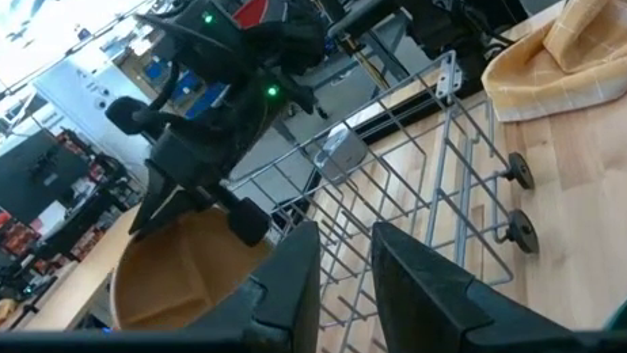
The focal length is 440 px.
Q1. What is the distance between the camera and point 192,38, in centimetres?
A1. 36.9

Q2. What is the distance between the camera and point 217,29, in centimetres?
A2. 37.8

Q3. What is the distance between the camera and point 379,240, in centimetres?
A3. 9.6

Q4. What is the distance between the camera and point 76,259, in centimetres?
A4. 275.6

Q5. What is the distance between the camera and point 502,117, in centimetres?
A5. 61.5

Q6. What is the distance between the camera and point 29,262, in centimetres?
A6. 276.5

Q7. what depth is point 527,87 at
(Unit: centimetres)
A7. 57.4

